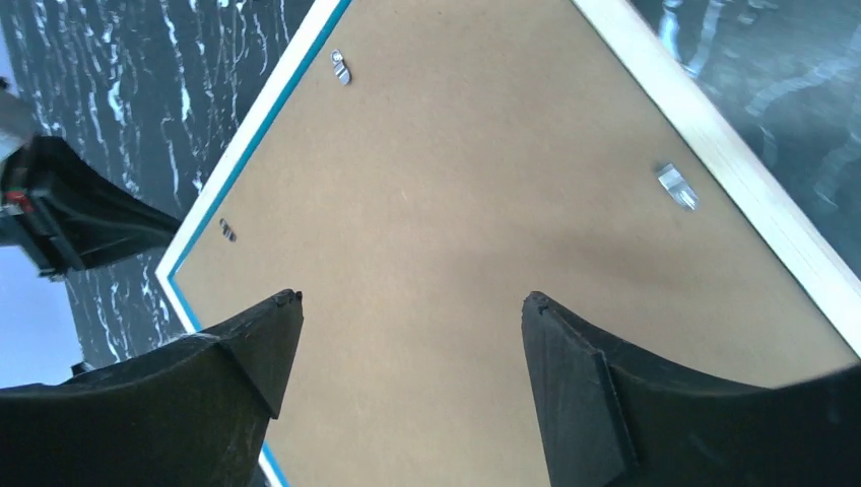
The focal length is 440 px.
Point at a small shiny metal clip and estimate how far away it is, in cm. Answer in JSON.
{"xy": [673, 183], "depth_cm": 19.1}
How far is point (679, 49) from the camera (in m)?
0.180
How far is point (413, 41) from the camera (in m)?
0.245
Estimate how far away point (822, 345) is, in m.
0.176
